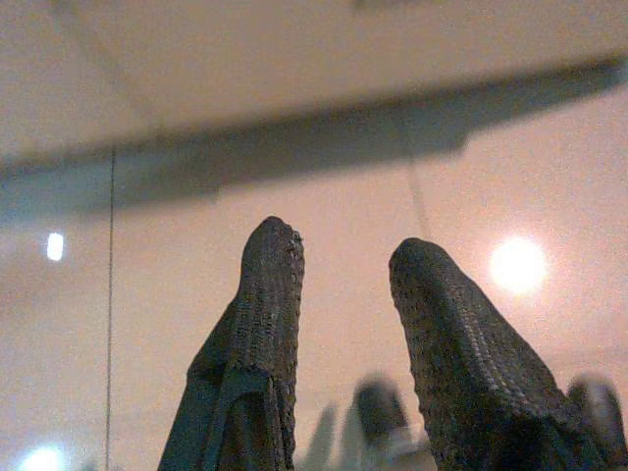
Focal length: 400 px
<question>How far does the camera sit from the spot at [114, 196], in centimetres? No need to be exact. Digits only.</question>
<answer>76</answer>
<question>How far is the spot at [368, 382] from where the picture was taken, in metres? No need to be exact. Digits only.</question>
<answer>0.62</answer>
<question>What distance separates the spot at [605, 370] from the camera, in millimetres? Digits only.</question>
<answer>589</answer>
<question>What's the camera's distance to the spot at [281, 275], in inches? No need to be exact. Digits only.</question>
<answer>3</answer>
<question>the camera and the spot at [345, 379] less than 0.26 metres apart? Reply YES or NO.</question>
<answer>NO</answer>
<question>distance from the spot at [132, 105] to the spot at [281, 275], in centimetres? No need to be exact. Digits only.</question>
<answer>71</answer>
